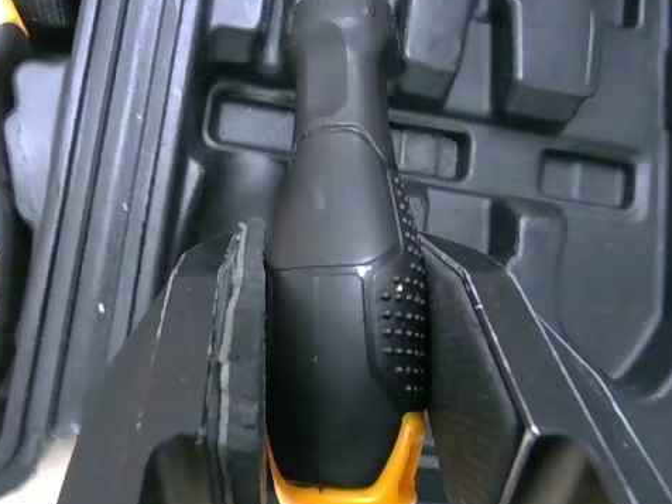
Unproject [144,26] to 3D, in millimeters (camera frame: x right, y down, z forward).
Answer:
(-40, -47, 111)

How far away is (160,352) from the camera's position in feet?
0.20

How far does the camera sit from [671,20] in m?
0.14

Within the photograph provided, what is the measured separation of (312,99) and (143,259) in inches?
1.77

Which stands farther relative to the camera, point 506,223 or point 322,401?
point 506,223

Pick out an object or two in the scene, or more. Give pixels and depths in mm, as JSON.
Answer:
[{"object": "screwdriver", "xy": [335, 160], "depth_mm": 87}]

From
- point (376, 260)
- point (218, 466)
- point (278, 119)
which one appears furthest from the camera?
point (278, 119)

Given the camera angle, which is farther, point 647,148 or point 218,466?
point 647,148

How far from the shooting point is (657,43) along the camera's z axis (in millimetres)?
142

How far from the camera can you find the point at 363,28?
0.321 ft

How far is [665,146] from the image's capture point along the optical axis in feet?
0.46

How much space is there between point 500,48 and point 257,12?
2.25 inches

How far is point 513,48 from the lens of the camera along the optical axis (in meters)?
0.13

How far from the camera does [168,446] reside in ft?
0.18

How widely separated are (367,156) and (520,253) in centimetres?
5.3

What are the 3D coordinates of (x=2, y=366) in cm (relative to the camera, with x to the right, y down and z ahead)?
(-6.4, 2.2, 10.3)

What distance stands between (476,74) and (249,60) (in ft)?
0.17

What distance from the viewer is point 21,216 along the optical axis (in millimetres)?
106
